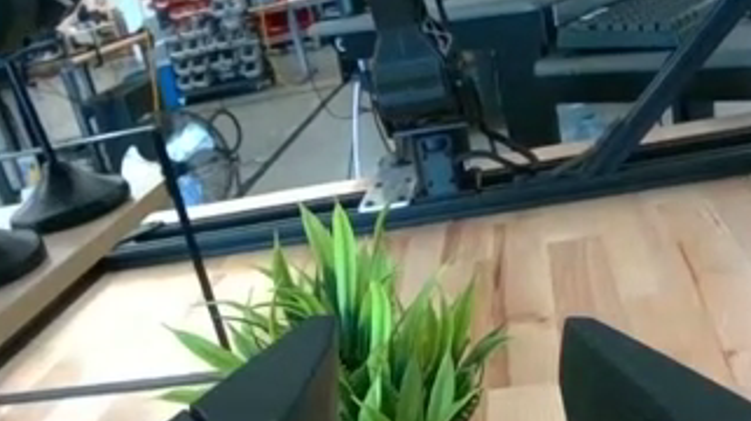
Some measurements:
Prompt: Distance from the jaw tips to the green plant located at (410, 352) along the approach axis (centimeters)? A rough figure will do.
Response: 13 centimeters

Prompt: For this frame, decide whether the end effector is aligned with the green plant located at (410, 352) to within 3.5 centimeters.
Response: no

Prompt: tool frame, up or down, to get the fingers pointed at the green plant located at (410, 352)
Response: down

